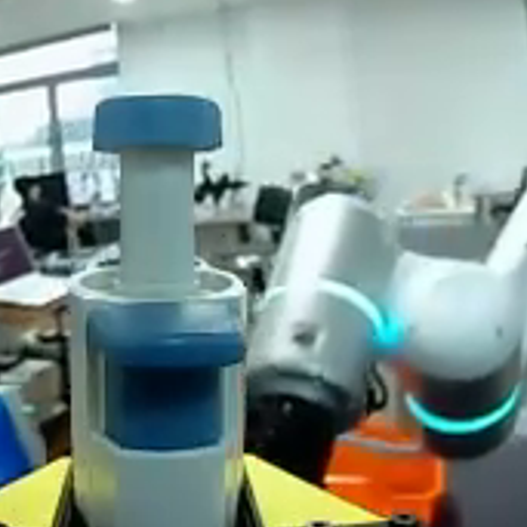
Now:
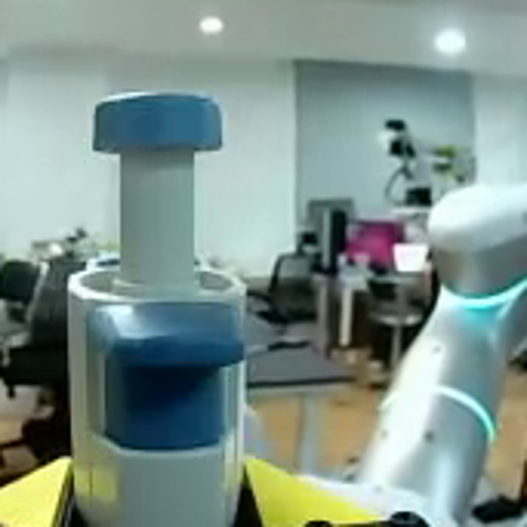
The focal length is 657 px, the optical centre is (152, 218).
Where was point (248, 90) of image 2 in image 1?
[479, 7]
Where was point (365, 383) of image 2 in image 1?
out of view
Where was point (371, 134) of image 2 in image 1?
out of view
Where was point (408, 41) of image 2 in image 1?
out of view
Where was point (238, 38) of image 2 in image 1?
out of view
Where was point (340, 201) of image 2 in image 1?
out of view
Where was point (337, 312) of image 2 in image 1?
out of view
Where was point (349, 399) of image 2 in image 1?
out of view
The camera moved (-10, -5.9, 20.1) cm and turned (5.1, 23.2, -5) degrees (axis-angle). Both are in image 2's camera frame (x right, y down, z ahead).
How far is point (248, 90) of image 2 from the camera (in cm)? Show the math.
Match in image 1: (479, 7)
Lens distortion: too large to triangulate
Depth by eye ~ 544.5 cm
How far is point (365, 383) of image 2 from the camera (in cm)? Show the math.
Match in image 1: out of view, so can't triangulate
Depth by eye ~ 443.4 cm
